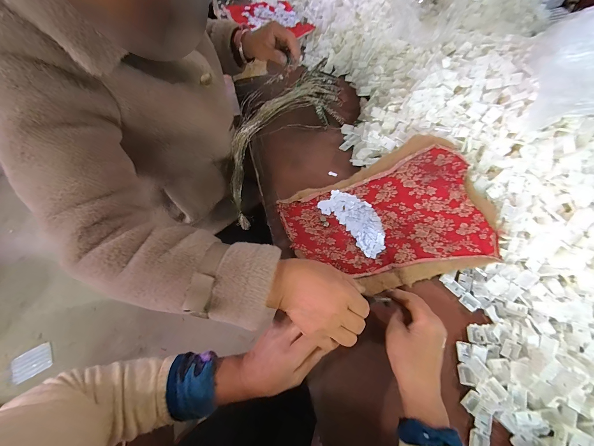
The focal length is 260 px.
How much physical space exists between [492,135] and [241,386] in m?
0.572

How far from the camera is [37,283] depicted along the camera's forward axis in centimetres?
111.2

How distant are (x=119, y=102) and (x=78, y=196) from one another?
0.134 meters

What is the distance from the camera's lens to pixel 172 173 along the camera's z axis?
49.2 cm

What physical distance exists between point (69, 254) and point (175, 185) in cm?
24.8

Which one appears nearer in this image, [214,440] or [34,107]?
[34,107]

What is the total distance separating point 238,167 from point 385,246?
35.4cm

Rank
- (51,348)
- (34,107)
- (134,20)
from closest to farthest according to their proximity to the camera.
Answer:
(34,107) < (134,20) < (51,348)

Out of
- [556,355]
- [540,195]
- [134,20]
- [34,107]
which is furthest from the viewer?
[540,195]

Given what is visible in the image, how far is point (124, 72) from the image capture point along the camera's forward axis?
1.082 ft

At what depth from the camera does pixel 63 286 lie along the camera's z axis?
3.661 ft

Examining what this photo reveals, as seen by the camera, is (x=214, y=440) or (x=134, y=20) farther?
(x=214, y=440)

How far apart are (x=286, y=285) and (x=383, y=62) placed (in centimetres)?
61.4

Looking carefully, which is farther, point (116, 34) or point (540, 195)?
point (540, 195)

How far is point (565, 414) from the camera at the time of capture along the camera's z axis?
344mm

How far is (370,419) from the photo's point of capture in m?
0.357

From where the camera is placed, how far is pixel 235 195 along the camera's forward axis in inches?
24.23

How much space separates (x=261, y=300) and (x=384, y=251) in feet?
0.843

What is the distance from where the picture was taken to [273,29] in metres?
0.524

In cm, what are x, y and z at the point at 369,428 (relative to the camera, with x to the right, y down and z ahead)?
(9.7, 27.4, 35.4)

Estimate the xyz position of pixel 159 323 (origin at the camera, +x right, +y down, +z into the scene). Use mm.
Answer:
(-555, 404, 1068)

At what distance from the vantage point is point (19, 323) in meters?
1.079

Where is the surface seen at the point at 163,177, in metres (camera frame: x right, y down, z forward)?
(-0.244, -0.082, 0.484)
